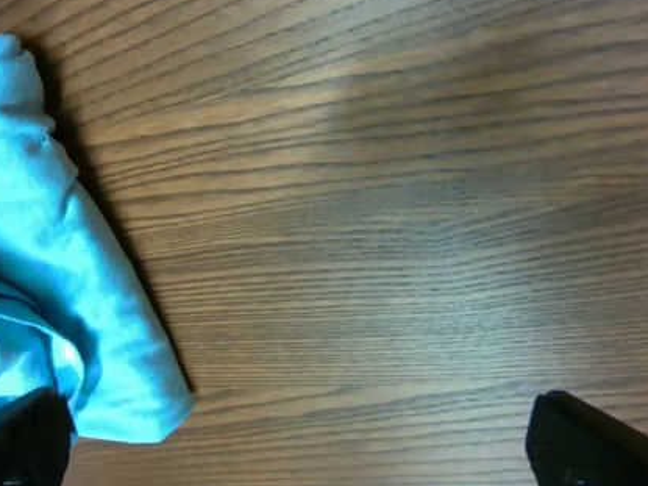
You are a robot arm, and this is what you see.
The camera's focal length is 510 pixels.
- What's the distance from my viewpoint to the surface at (384, 335)?
- 25.7 centimetres
- Please determine how far apart the surface at (580, 197) and the surface at (533, 38) are.
- 6.5 centimetres
- Give me the range from the camera to the surface at (558, 217).
- 21.1 centimetres
- How far is the surface at (558, 217) to the surface at (436, 141)?
- 5.9 centimetres
- Depth to the surface at (436, 141), please.
- 20.9 centimetres
- Not the pixel distance, the real one: how far is the surface at (408, 452) from the surface at (295, 146)?
- 18.2 centimetres
